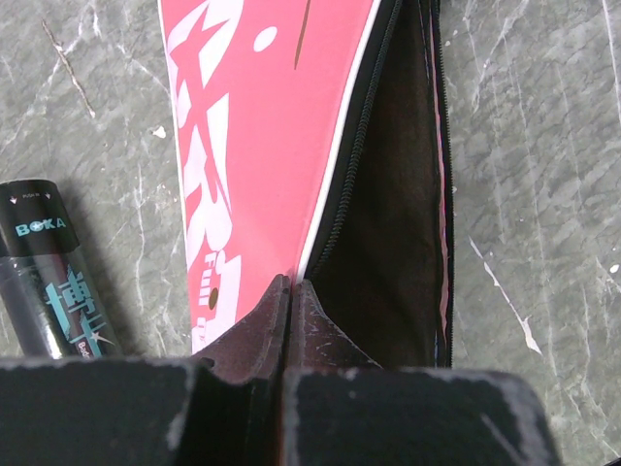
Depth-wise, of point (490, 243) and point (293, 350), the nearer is point (293, 350).
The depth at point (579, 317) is 335 mm.
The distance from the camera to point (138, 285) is 378 mm.
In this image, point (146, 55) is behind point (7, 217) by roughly 52 mm.
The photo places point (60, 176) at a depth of 387 mm.
